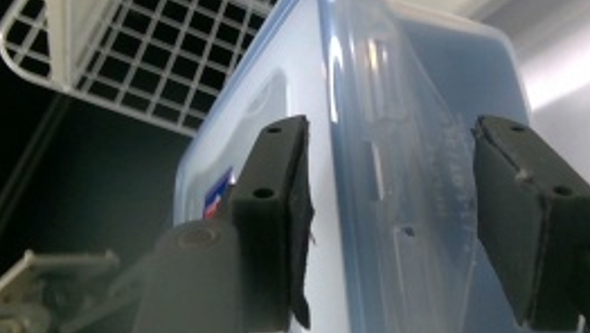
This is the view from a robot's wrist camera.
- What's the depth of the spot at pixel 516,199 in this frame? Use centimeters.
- 7.7 centimeters
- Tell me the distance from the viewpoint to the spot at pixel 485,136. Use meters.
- 0.093 meters
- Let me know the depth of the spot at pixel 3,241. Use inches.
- 52.1 inches
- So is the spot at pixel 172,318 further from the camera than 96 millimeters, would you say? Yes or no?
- no
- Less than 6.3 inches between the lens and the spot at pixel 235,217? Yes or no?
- yes
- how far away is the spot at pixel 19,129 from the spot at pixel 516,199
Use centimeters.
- 152.2 centimeters
